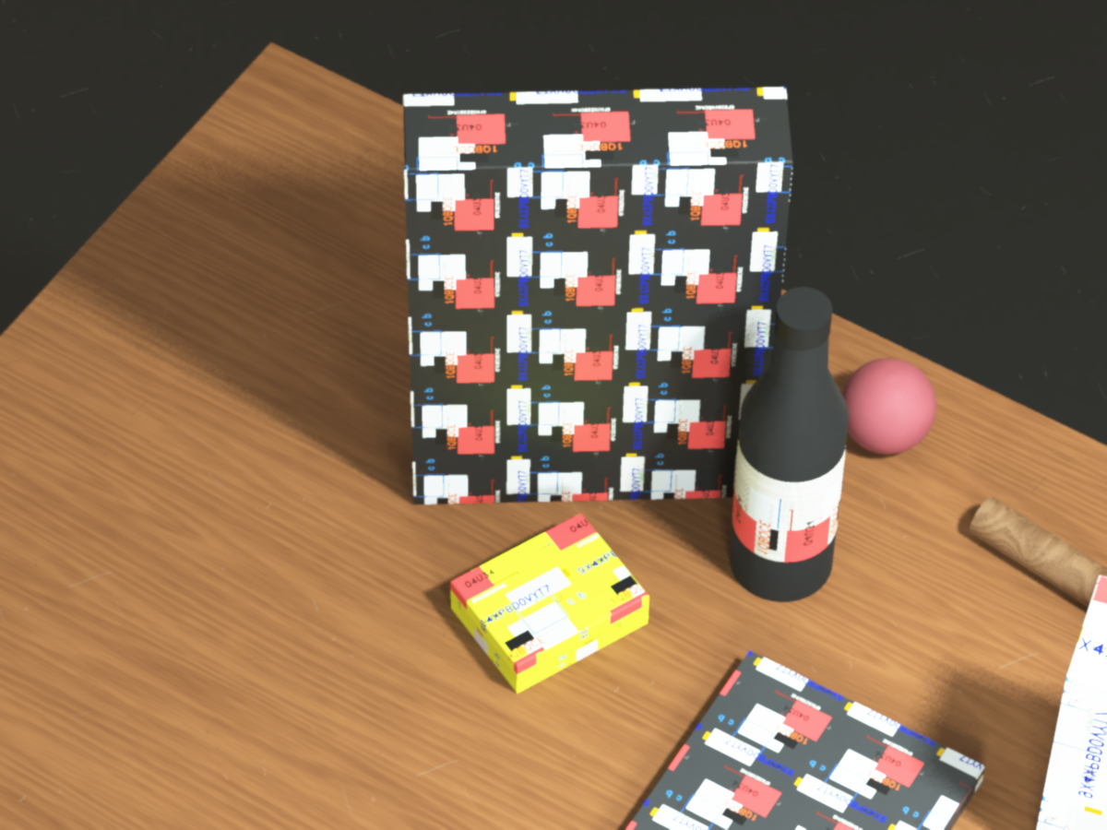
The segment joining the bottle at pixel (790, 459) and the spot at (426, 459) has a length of 0.23 m.
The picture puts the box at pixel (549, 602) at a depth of 2.30 m.
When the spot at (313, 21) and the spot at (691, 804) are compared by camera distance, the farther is the spot at (313, 21).
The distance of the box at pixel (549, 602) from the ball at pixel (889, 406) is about 0.24 m.
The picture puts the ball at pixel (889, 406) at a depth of 2.36 m.
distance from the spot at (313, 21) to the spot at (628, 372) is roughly 1.31 m
